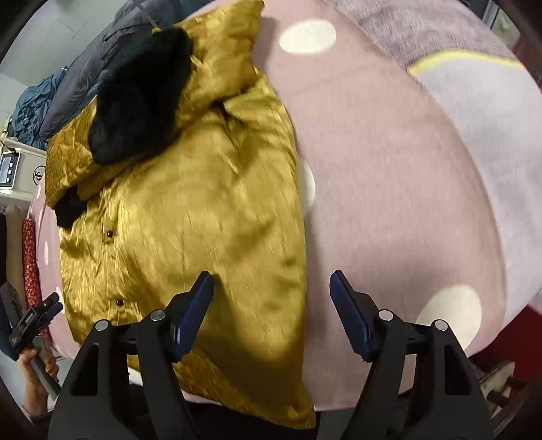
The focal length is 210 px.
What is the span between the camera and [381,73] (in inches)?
5.00

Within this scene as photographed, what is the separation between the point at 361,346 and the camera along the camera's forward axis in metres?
0.06

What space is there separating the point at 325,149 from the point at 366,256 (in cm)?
8.1

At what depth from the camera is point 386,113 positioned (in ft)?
0.41

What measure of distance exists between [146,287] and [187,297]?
72mm

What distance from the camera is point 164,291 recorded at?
0.427 ft

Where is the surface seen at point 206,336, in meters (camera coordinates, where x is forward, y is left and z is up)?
(0.123, 0.044, -0.080)

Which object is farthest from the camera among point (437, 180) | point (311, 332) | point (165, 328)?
point (311, 332)

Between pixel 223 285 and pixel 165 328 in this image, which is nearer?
pixel 165 328

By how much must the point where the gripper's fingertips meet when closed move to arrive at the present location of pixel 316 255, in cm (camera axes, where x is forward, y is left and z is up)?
(1.2, -3.0, 1.2)

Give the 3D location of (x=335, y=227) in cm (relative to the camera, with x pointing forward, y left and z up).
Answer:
(13.8, -4.4, -0.5)

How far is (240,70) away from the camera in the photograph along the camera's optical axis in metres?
0.14

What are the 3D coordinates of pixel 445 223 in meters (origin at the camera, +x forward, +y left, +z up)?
(0.104, -0.117, -0.002)

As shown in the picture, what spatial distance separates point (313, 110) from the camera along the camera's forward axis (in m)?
0.15

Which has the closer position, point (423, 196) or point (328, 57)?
point (423, 196)

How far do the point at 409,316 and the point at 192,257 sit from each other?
15.8cm

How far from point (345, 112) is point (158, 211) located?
0.16m

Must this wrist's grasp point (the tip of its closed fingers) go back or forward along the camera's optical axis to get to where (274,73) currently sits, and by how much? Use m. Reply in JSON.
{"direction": "forward", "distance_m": 0.033}

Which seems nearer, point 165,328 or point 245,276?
point 165,328

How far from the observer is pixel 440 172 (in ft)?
0.35

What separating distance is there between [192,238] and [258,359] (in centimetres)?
9.3

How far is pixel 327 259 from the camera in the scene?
13.8cm

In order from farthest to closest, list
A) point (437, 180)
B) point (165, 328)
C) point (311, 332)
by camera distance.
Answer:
point (311, 332) > point (437, 180) > point (165, 328)

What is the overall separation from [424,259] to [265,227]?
111 mm

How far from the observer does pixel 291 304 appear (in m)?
0.12

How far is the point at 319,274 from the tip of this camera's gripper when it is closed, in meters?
0.03

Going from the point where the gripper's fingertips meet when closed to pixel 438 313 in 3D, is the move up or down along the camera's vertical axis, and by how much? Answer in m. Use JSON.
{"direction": "down", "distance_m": 0.031}
